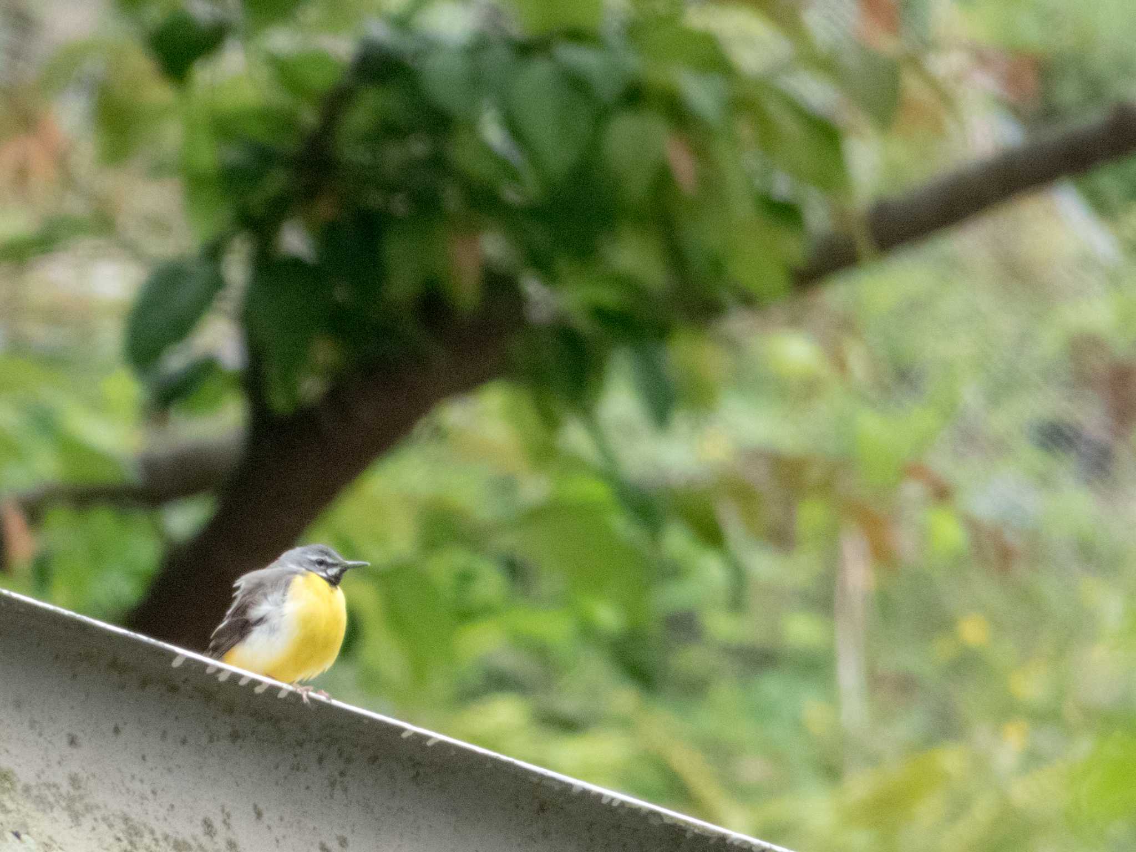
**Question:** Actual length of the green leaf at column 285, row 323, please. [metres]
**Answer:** 0.12 m

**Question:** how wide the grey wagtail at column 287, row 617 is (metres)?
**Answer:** 0.07 m

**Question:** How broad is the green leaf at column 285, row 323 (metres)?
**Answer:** 0.06 m

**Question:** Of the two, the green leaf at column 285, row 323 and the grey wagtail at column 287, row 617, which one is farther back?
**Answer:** The green leaf

